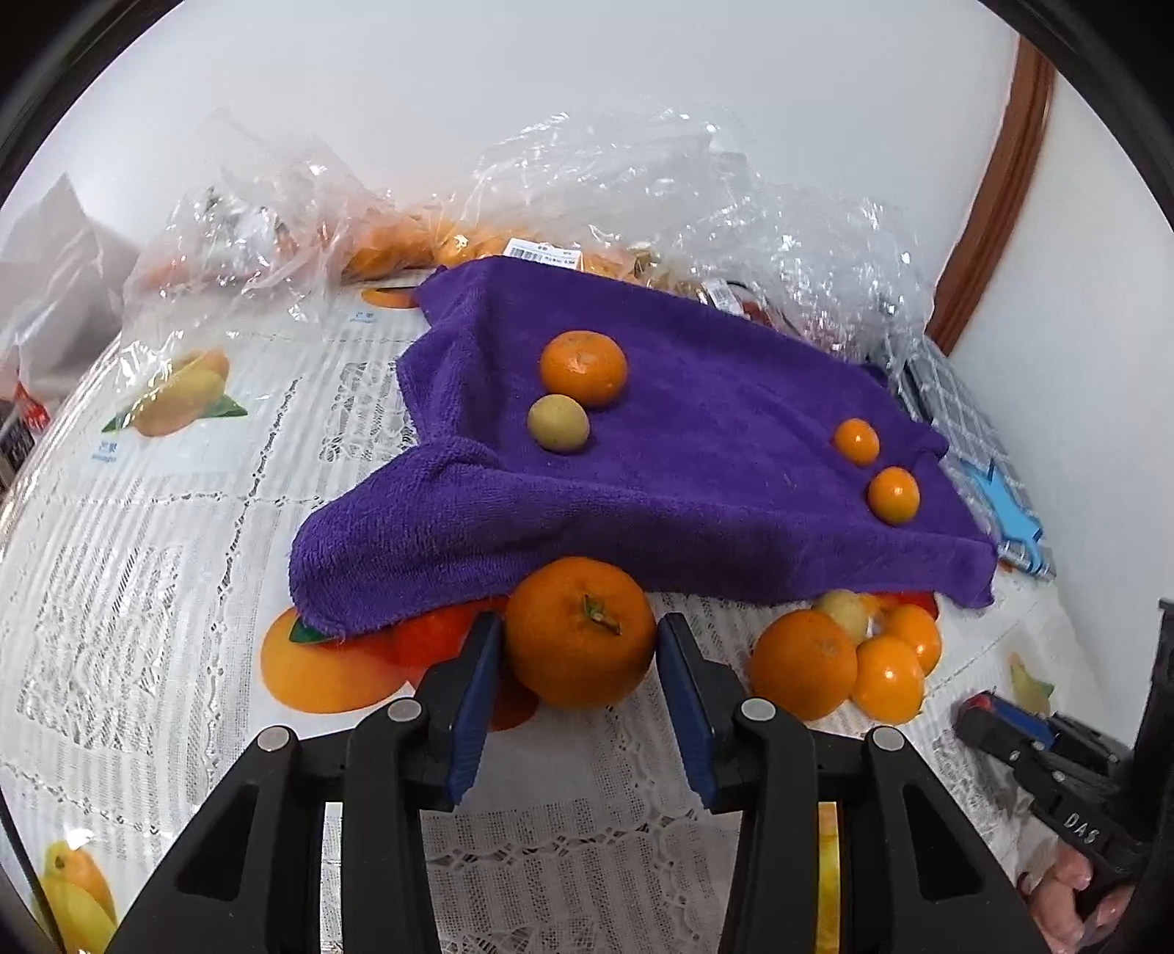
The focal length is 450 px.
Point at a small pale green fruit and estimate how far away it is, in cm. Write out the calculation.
Location: (558, 424)
Edges: (527, 424), (589, 424)
Size in pixels = 589 − 527 = 62 px
Real size ≈ 2.6 cm
Depth = focal length × real size / size in pixels = 450 × 2.6 / 62 = 18.9 cm
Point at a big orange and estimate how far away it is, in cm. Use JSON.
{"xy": [580, 632], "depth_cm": 10.2}
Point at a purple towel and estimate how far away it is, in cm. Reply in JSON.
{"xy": [661, 456], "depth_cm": 21.0}
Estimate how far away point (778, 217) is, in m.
0.33
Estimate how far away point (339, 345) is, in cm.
21.2
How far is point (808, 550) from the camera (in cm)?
15.8
